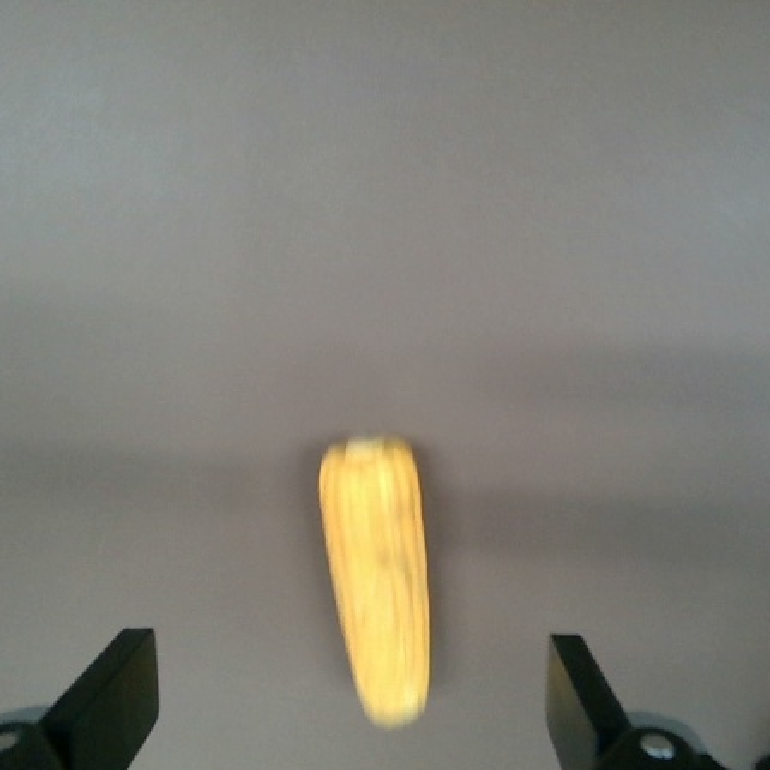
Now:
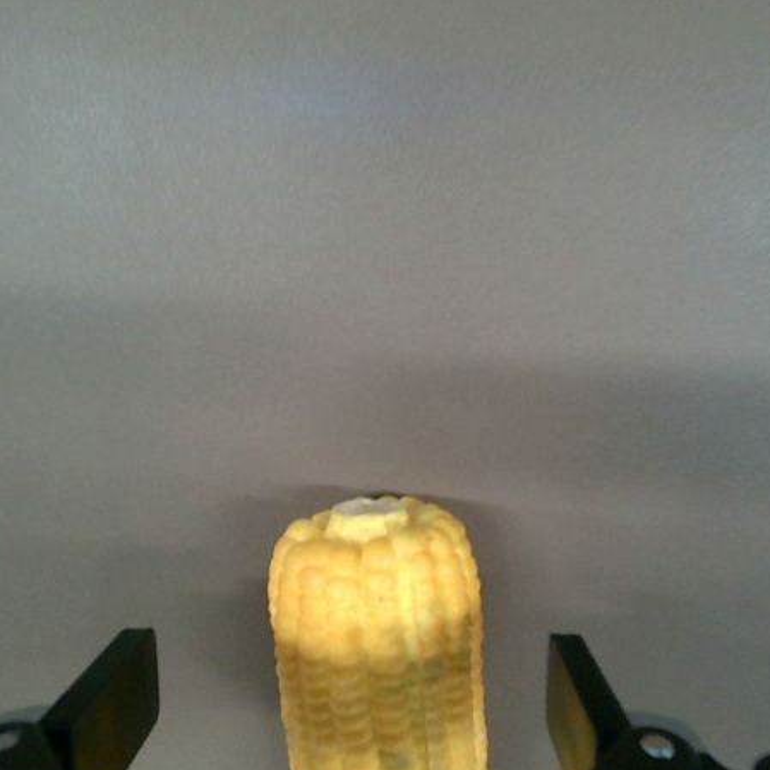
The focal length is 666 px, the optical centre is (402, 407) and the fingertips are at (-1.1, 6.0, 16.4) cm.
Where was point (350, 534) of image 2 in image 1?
[357, 459]
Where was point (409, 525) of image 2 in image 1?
[384, 455]
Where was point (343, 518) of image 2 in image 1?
[353, 448]
